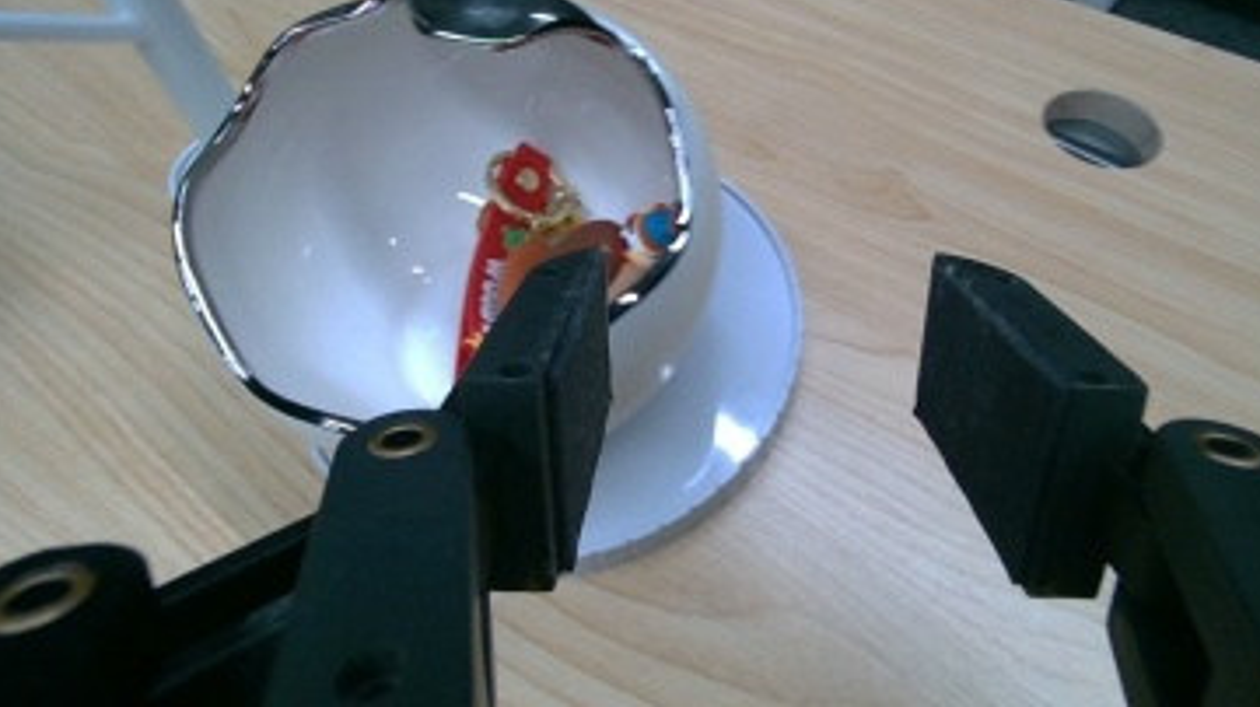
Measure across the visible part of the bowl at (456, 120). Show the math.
Actual span: about 13.4 cm
Edges: (172, 220), (717, 192)
Span in the image = sqrt((717 - 172)^2 + (220 - 192)^2) = 546 px
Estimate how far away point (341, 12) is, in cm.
20.2
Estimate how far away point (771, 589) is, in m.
0.22
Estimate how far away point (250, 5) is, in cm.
38.3
